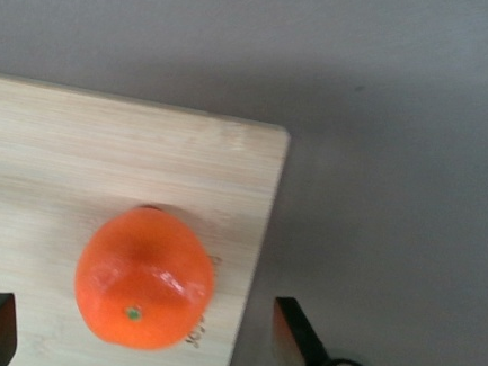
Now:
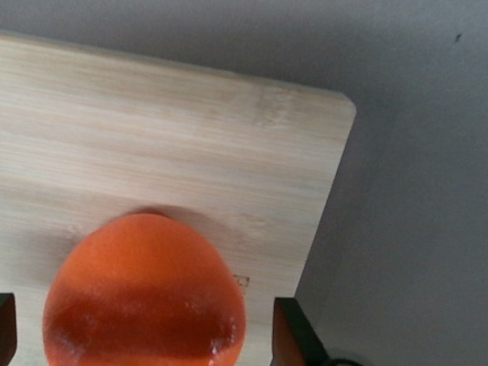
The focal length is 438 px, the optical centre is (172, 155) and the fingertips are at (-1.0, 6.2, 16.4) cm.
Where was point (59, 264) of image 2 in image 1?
[83, 246]
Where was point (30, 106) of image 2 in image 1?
[68, 134]
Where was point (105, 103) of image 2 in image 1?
[118, 132]
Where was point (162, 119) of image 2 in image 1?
[157, 143]
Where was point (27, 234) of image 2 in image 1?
[61, 225]
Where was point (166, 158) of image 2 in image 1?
[160, 170]
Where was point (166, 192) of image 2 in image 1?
[160, 193]
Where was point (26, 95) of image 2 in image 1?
[65, 126]
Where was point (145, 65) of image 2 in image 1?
[146, 107]
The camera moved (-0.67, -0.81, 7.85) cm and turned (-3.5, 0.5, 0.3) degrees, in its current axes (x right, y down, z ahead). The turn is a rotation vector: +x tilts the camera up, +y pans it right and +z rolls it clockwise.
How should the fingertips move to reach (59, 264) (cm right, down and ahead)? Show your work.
Same point in image 1: (83, 246)
Lens distortion: small
Corrected for the turn = (83, 246) rotated by (3.5, -0.5, -0.3) degrees = (80, 219)
Shift in y = 219 - 264 = -45 px
Pixels from centre = 219 - 155 = 64 px
Depth = (focal length * move down - pixels from centre * move ahead) / shift = (438 * (-0.81) - 64 * 7.85) / (-45) = (-354.78 - 502.4) / (-45) = -857.18 / (-45) = 19.0 cm
Right of the camera = (x - centre x) * depth / focal length = (59 - 172) * 19.0 / 438 = -4.9 cm
Down from the camera = (y - centre y) * depth / focal length = (264 - 155) * 19.0 / 438 = 4.7 cm
From the fingertips = (right, down, depth) - fingertips = (-4.9, 4.7, 19.0) - (-1.0, 6.2, 16.4) = (-3.9, -1.5, 2.6) cm
Would the fingertips close on that exact spot? no
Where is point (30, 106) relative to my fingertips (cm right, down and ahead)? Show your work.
Same point in image 1: (68, 134)
Lens distortion: small
Corrected for the turn = (68, 134) rotated by (3.5, -0.5, -0.3) degrees = (63, 108)
Shift in x = 63 - 30 = 33 px
Pixels from centre = 63 - 172 = -109 px
Depth = (focal length * move right - pixels from centre * move ahead) / shift = (438 * (-0.67) - (-109) * 7.85) / 33 = (-293.46 - (-855.65)) / 33 = 562.19 / 33 = 17.0 cm
Right of the camera = (x - centre x) * depth / focal length = (30 - 172) * 17.0 / 438 = -5.5 cm
Down from the camera = (y - centre y) * depth / focal length = (106 - 155) * 17.0 / 438 = -1.9 cm
From the fingertips = (right, down, depth) - fingertips = (-5.5, -1.9, 17.0) - (-1.0, 6.2, 16.4) = (-4.5, -8.1, 0.6) cm
Would the fingertips close on that exact spot? no
